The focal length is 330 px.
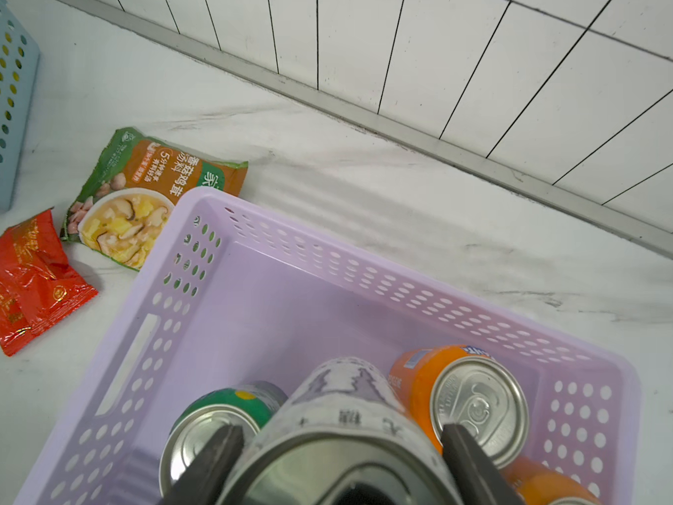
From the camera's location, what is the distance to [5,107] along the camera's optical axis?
32.3cm

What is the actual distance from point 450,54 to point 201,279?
0.297 meters

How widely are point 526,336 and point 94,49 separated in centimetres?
51.4

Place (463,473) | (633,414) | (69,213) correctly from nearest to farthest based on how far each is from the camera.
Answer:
(463,473), (633,414), (69,213)

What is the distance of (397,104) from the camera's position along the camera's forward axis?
37.7 cm

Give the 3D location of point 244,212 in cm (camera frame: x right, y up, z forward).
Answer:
(-6.5, 2.7, 24.0)

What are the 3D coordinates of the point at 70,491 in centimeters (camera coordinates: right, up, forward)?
(-17.4, -14.7, 22.1)

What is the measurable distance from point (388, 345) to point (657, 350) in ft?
0.848

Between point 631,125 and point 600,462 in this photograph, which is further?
point 631,125

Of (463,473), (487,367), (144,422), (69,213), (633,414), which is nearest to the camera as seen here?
(463,473)

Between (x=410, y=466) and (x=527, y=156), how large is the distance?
37.2 centimetres

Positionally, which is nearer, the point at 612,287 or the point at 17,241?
the point at 17,241

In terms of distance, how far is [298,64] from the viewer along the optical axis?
0.380 metres

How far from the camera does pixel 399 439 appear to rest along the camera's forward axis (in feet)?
0.213

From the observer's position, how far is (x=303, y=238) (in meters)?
0.242

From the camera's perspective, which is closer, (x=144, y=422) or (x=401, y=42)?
(x=144, y=422)

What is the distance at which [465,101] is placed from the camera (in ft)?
1.112

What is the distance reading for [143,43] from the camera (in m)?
0.390

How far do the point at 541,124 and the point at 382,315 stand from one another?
0.753ft

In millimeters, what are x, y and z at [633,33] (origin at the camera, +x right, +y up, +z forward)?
(209, 144, 230)

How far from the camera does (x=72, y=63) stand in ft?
1.227

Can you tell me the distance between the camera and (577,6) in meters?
0.234

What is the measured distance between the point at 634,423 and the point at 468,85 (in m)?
0.286
